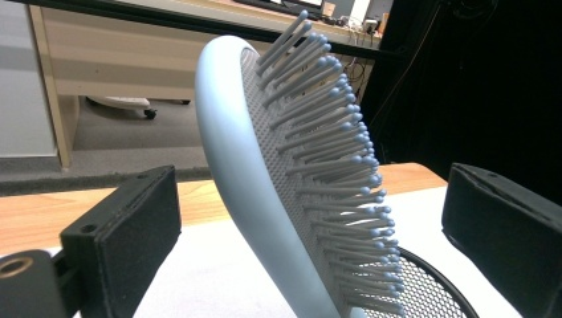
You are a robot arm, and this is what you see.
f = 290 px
spatial distance the surface at column 98, row 160 to the surface at column 538, row 237:
150.3 centimetres
distant one of the surface at column 122, row 224, the surface at column 216, row 289:
the surface at column 216, row 289
the surface at column 415, row 47 camera depth:
119.0 centimetres
the surface at column 98, row 160 depth estimate:
128.4 centimetres
depth reading for the surface at column 72, row 98:
137.0 centimetres
the surface at column 218, row 166 distance to camera:
6.2 centimetres
